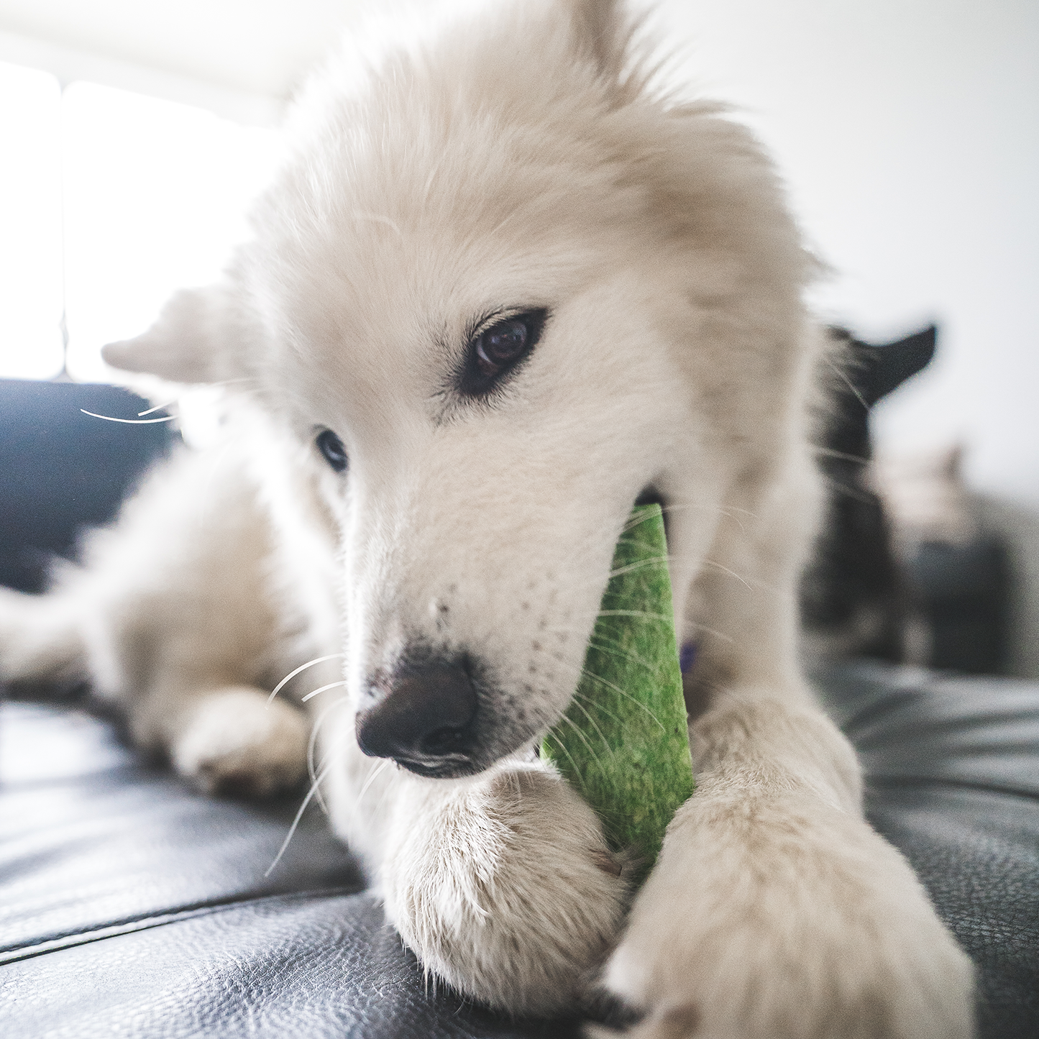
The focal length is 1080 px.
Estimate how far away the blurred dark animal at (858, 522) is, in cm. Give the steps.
Opposite edges: (881, 343), (851, 656)
Physical size ≈ 21.3 cm
Size in the image = √((881 − 851)² + (656 − 343)²) = 314 px
Distance = focal length × physical size ÷ size in the image = 1080 × 21.3 ÷ 314 = 73.3 cm
